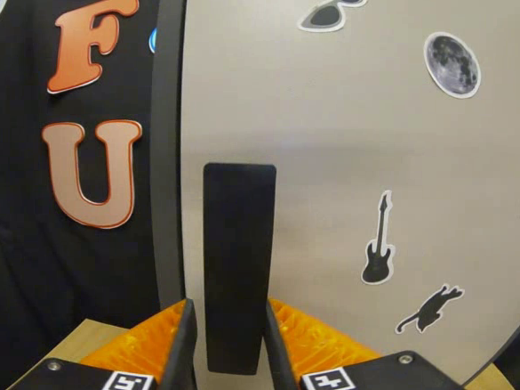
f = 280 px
how wide would u say the dark vertical handle at (236, 182) is
I need it in inches. Answer: 1.1
distance from camera to the dark vertical handle at (236, 182)? I need it in inches. Answer: 4.2
